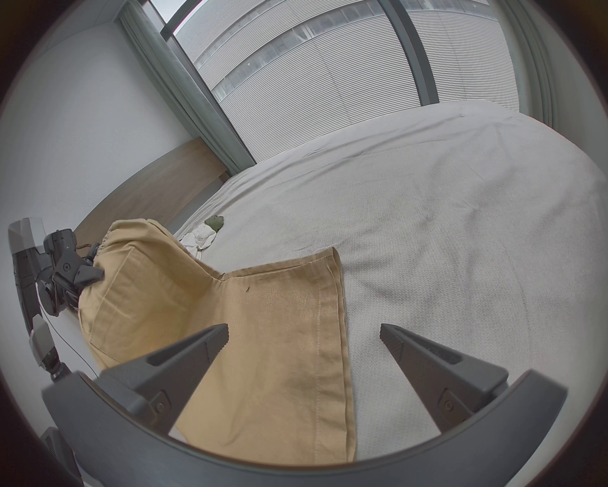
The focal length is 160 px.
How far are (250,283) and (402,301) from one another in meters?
0.209

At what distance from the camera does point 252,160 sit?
1231 mm

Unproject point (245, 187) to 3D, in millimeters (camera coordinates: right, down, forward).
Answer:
(-269, -265, 723)

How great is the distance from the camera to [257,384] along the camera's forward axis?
131mm

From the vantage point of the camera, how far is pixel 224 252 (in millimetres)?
369

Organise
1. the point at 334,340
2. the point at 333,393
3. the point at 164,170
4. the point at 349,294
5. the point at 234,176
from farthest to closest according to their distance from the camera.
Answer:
the point at 234,176
the point at 164,170
the point at 349,294
the point at 334,340
the point at 333,393

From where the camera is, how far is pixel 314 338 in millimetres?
140

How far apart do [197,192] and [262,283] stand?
3.887 feet

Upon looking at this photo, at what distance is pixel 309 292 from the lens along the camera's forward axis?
0.591ft

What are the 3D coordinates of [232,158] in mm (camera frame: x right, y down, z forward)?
(-586, -709, 1203)

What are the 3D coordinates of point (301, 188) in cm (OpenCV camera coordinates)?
(-0.3, -14.1, 40.0)

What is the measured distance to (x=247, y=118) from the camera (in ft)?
3.381

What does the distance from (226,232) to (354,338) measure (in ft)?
1.417

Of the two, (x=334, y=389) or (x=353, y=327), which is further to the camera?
(x=353, y=327)

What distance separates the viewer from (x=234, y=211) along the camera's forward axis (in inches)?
21.61

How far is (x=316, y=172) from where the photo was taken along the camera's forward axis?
431 millimetres

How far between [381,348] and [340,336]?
36 mm

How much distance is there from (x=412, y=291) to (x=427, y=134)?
0.458 metres

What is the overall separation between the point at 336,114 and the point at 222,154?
0.943m

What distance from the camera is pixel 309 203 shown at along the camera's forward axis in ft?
1.080

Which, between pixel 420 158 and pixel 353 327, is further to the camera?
pixel 420 158

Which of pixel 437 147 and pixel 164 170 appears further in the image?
pixel 164 170

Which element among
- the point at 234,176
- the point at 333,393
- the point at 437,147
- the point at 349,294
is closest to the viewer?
the point at 333,393
